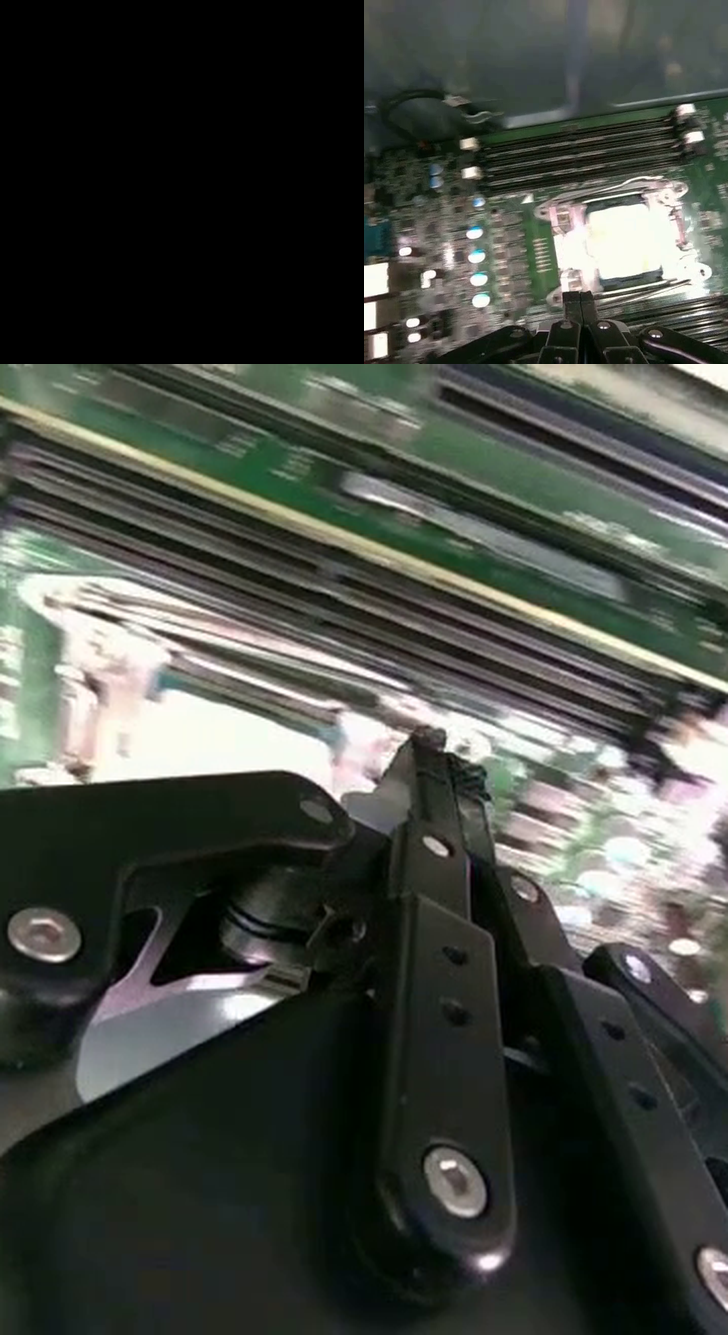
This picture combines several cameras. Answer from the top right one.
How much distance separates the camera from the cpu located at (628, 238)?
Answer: 0.186 meters
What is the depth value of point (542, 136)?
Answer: 0.212 meters
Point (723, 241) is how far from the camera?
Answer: 0.190 meters
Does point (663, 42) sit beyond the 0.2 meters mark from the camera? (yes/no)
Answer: no
